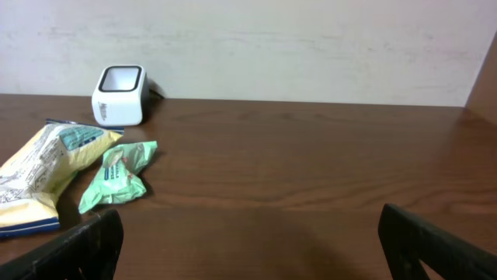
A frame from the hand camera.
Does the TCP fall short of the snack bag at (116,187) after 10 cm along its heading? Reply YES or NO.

YES

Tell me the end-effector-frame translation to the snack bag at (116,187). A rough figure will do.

left by 16 cm / down by 11 cm / forward by 18 cm

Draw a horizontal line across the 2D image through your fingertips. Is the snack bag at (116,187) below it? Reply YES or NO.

NO

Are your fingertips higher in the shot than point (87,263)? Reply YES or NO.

YES

